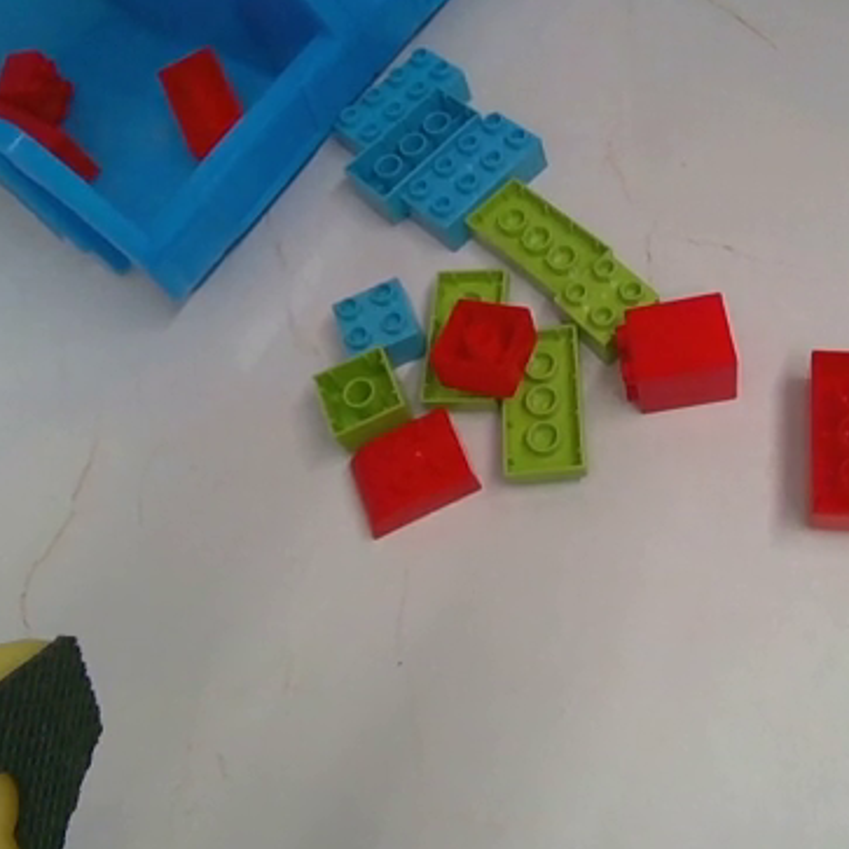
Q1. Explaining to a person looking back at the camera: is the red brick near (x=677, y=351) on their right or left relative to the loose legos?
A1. left

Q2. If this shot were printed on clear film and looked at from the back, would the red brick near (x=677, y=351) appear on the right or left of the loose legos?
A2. left

